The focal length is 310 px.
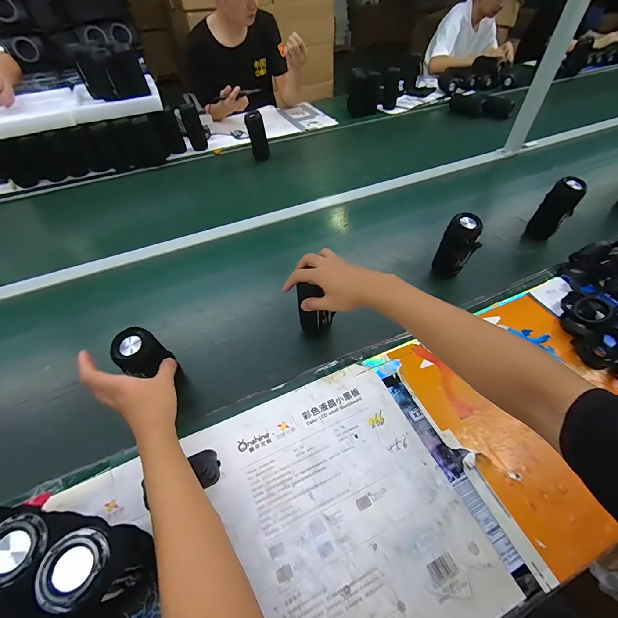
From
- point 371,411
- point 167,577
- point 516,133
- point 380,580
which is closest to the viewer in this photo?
point 167,577

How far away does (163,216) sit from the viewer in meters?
1.340

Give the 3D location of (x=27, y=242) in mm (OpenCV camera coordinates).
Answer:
(-1082, -255, 1179)

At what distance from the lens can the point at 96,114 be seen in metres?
1.047

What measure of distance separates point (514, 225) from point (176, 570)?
1028 millimetres

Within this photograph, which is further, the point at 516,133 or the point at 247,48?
the point at 247,48

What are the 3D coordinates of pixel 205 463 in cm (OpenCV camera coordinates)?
(-15.6, 23.4, 46.3)

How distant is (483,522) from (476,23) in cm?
264.0

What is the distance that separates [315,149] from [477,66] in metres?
1.053

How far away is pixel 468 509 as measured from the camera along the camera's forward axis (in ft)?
1.420

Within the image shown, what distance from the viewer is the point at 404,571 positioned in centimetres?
39.3

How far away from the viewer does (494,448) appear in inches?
18.91

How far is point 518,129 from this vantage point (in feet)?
3.533

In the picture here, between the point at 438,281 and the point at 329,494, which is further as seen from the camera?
the point at 438,281

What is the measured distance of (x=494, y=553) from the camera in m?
0.390

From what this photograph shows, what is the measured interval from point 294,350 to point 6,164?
119.9 cm

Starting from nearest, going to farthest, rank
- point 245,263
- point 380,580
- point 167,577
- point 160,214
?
point 167,577
point 380,580
point 245,263
point 160,214

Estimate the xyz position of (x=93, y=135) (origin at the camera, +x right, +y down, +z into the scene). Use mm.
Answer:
(-752, -603, 1069)

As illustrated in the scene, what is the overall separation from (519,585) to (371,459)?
0.723 ft

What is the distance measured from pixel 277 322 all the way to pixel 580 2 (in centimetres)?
118.5

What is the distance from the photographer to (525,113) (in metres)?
1.032

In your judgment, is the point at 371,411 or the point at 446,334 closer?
the point at 446,334

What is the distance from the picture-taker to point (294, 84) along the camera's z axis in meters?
1.383
